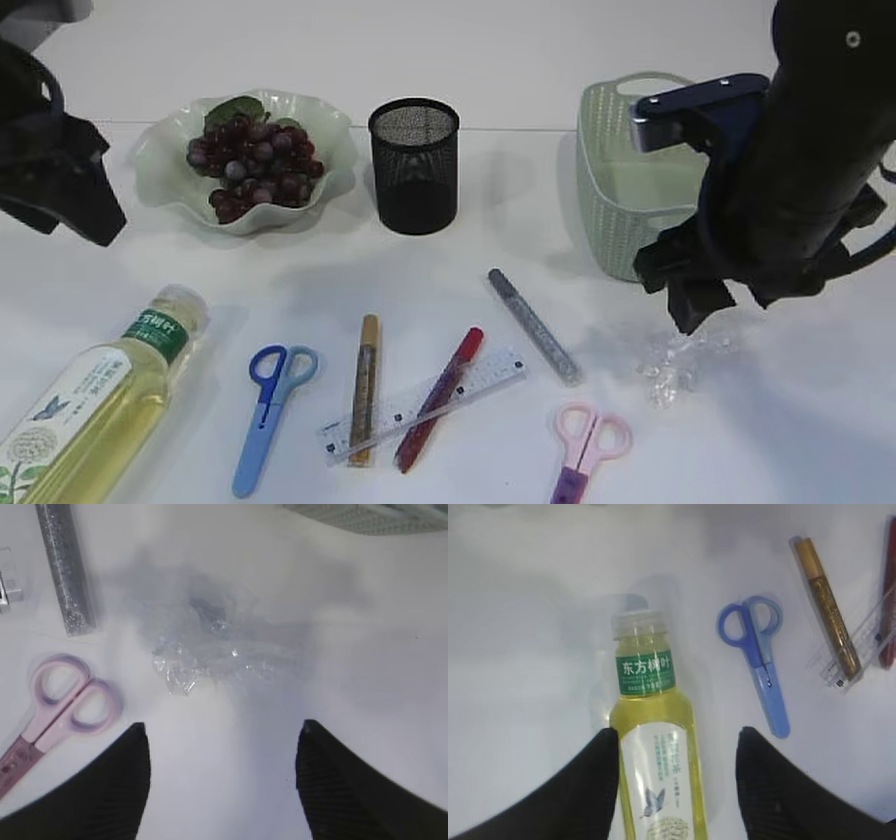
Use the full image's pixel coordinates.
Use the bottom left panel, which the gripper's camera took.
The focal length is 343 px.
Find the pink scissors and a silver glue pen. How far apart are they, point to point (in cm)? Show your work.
Pink scissors: pixel (59, 711), depth ≈ 20.7 cm
Silver glue pen: pixel (65, 570), depth ≈ 19.1 cm
Offset across the image ≈ 8.1 cm
Depth offset = 20.7 − 19.1 = 1.6 cm
Straight-line distance = √(offset across the image² + depth offset²) = √(8.1² + 1.6²) = 8.3 cm
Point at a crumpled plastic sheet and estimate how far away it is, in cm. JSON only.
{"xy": [213, 654], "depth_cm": 21.5}
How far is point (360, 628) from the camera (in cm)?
22.2
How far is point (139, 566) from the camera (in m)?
0.204
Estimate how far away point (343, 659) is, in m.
0.224
